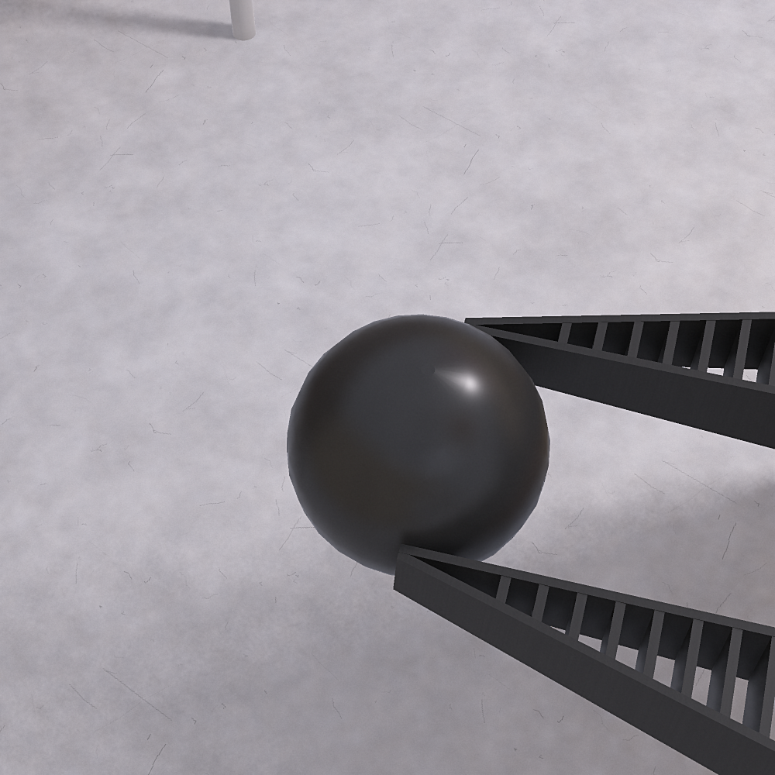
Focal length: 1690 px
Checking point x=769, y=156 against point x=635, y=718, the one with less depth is point x=635, y=718.
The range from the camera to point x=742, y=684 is 146.7 cm.
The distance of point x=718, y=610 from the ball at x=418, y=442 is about 117.1 cm.
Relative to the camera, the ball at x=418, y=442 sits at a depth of 39.6 cm.
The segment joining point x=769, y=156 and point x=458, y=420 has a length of 156.9 cm.
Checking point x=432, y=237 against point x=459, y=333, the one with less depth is point x=459, y=333.
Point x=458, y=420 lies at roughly 39.8 cm from the camera.
